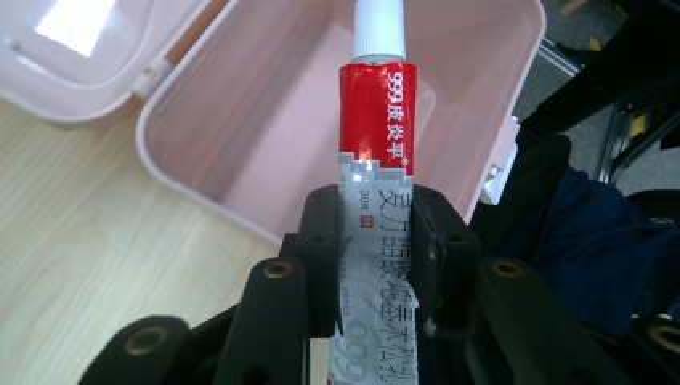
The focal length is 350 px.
Operator: Tell me the distance from the camera to the open pink box at pixel (x=265, y=145).
Robot: Roughly 28.5 cm.
Operator: distance camera the tube at pixel (x=374, y=137)
Robot: Roughly 9.6 cm.
Operator: what is distance of the point at (x=627, y=191) to the camera
Robot: Roughly 122.6 cm.
Operator: What is the distance between the camera and the point at (x=13, y=241)?
Robot: Roughly 22.8 cm.
Operator: Which of these is closer to the viewer: the point at (x=647, y=103) or the point at (x=218, y=194)?
Robot: The point at (x=218, y=194).
Operator: Compute the depth of the point at (x=239, y=167) in camera coordinates.
Robot: Roughly 27.7 cm.
Operator: So how far away from us is the point at (x=273, y=108) in this picture?
Robot: Roughly 29.2 cm.
